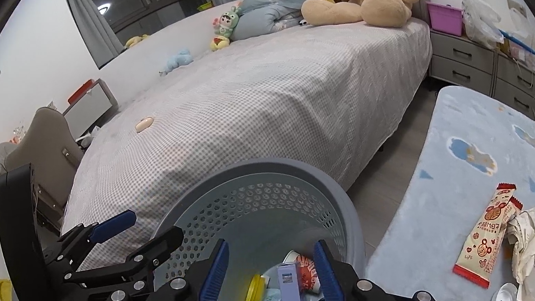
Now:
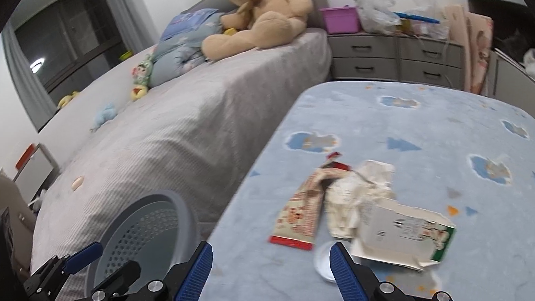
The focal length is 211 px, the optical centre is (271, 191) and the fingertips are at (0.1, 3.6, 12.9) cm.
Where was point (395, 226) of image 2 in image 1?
out of view
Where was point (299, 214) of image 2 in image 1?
[489, 248]
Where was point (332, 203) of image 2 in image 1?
[519, 245]
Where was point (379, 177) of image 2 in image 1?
out of view
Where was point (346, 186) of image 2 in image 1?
[525, 228]
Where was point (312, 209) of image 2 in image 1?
[498, 244]
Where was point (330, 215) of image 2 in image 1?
[516, 257]
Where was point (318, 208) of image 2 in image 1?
[500, 243]
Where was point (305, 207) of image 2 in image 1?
[495, 240]
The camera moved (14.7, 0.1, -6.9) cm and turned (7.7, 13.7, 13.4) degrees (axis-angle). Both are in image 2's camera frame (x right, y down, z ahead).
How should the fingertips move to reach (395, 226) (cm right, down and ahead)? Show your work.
In image 1: out of view, so can't triangulate
Depth by eye: about 14.6 cm
Right of the camera: about 9.9 cm
Down from the camera: about 2.8 cm
Offset = (right, down, depth) - fingertips = (9.9, 2.8, 14.6) - (0.1, 3.6, 12.9) = (9.8, -0.8, 1.7) cm
Would the fingertips close on that exact spot? no
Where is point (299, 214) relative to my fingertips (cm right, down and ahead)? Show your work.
In image 1: (489, 248)
Lens distortion: too large to triangulate
Depth by eye: about 21.3 cm
Right of the camera = (x - centre x) * depth / focal length = (299 - 271) * 21.3 / 211 = 2.8 cm
Down from the camera = (y - centre y) * depth / focal length = (214 - 191) * 21.3 / 211 = 2.3 cm
Offset = (right, down, depth) - fingertips = (2.8, 2.3, 21.3) - (0.1, 3.6, 12.9) = (2.7, -1.3, 8.4) cm
Would the fingertips close on that exact spot? no
